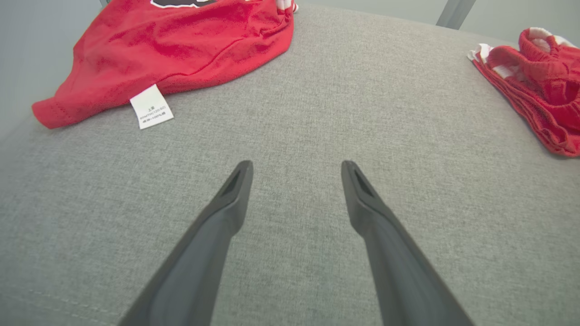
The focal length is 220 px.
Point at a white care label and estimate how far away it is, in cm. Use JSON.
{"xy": [152, 109], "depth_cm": 17.8}
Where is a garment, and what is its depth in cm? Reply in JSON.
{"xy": [180, 44], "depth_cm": 19.8}
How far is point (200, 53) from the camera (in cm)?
20.1
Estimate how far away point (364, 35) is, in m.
0.29
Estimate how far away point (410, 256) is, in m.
0.06
